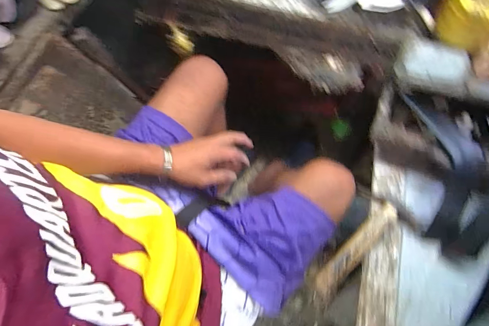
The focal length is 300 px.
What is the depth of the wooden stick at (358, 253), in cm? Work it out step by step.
Edges: (391, 205), (314, 296)
Real span ~ 22.0 cm
Span in pixels = sqrt((391 - 314)**2 + (296 - 205)**2) = 119 px
Depth = focal length * real span / span in pixels = 300 * 22.0 / 119 = 55.5 cm
